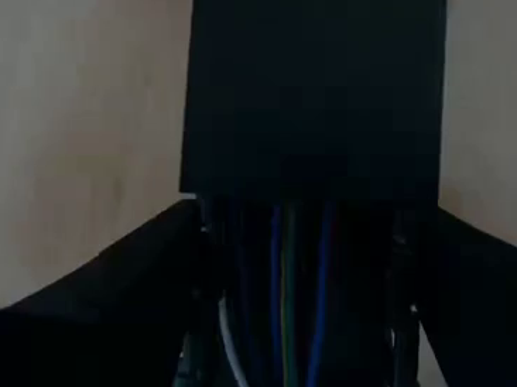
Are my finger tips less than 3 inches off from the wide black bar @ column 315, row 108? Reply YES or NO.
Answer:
YES
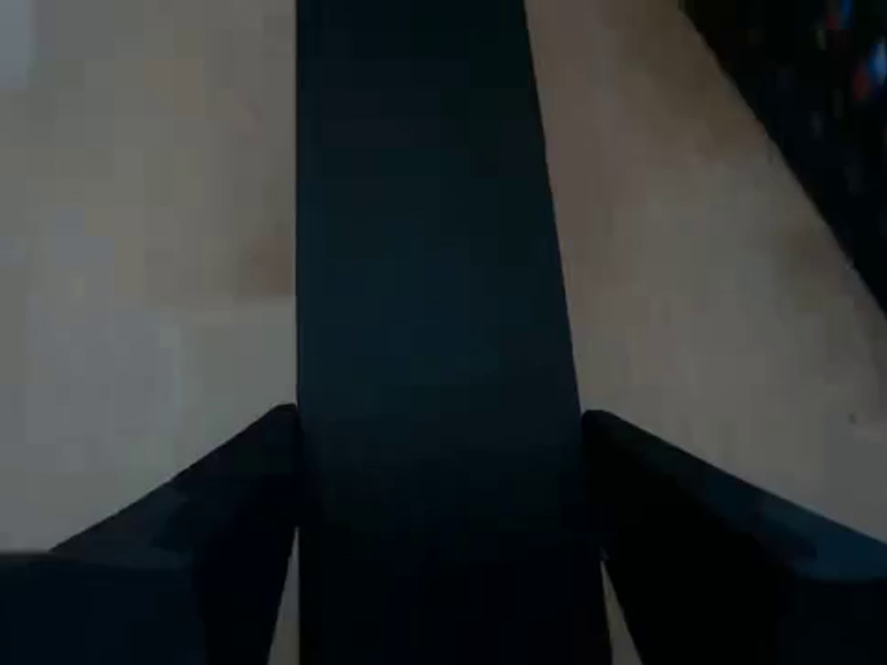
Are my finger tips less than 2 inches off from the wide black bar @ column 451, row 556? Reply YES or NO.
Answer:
YES
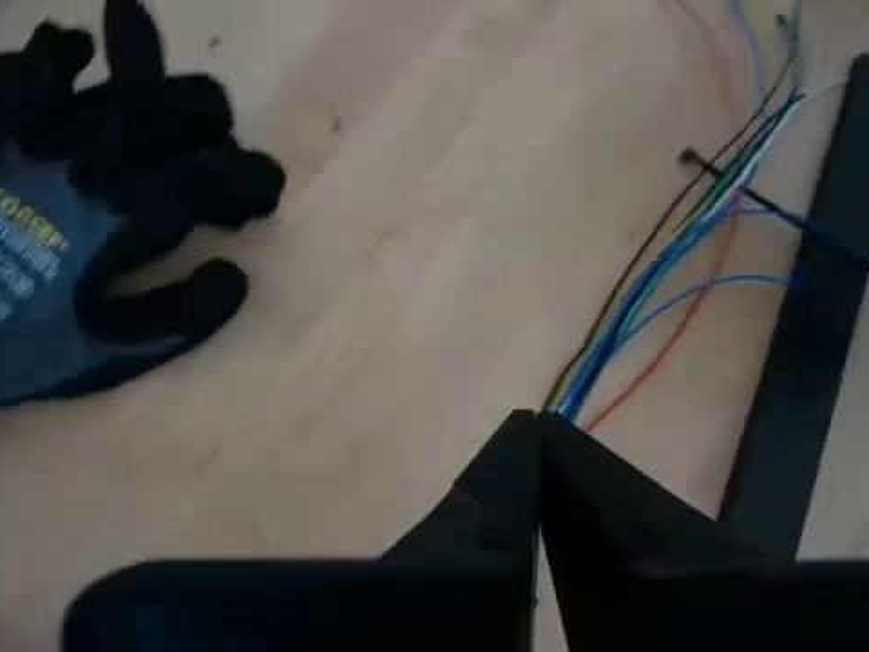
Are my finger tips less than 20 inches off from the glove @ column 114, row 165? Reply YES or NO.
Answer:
YES
